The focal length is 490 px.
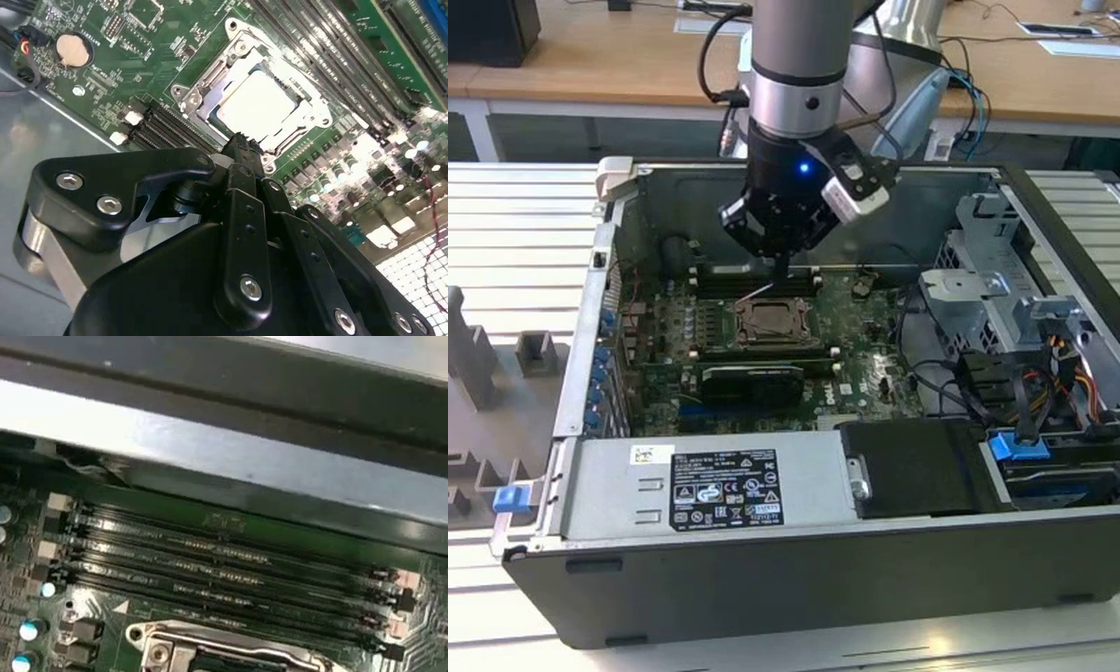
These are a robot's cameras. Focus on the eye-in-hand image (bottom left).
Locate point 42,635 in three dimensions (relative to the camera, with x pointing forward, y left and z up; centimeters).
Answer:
(20.9, 8.1, -5.8)

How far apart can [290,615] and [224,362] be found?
16.1 centimetres

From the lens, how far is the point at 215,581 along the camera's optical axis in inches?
8.30

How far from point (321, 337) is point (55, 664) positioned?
19.9cm

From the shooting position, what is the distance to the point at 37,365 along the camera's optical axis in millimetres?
68

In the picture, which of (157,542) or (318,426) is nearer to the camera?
(318,426)

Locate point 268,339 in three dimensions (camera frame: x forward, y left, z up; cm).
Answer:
(24.5, -2.2, 8.1)

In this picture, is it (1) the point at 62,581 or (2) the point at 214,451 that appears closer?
(2) the point at 214,451

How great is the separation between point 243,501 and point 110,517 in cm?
5.9

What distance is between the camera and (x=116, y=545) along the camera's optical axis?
212 mm

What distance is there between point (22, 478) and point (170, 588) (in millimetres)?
82

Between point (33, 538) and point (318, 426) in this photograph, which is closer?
point (318, 426)

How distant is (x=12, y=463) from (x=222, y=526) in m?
0.098

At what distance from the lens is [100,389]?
0.223 ft

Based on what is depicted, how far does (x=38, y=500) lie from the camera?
0.215 m

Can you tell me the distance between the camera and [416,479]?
6.7 cm

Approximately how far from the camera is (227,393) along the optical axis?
0.067 m

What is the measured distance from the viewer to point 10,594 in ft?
0.694

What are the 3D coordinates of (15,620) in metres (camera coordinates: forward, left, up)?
(0.210, 0.093, -0.051)

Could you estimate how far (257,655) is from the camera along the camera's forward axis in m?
0.206

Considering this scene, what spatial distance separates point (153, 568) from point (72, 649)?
0.049 meters
